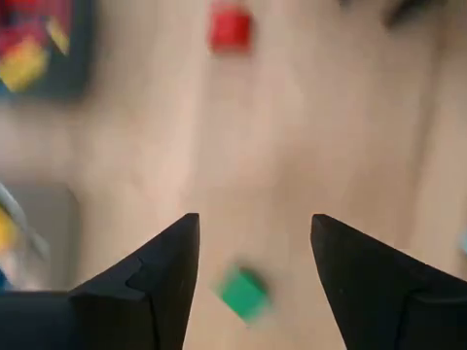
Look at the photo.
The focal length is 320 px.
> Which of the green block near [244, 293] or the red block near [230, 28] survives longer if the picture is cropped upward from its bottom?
The red block.
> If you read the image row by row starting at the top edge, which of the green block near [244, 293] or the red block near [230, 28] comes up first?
The red block.
